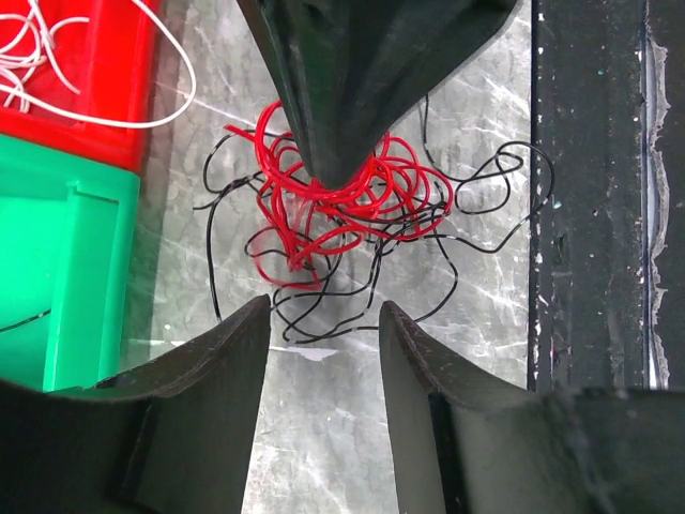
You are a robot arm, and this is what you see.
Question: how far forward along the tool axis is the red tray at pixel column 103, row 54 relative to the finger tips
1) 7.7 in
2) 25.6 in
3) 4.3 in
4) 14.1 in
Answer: 3

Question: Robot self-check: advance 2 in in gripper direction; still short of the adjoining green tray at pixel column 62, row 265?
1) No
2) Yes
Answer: 1

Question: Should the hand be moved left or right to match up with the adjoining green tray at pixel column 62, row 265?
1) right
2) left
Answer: 2

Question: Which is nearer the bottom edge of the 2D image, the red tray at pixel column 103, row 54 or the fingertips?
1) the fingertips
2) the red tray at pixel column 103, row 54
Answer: 1

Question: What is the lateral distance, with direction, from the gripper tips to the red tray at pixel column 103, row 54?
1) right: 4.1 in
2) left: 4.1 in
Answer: 2

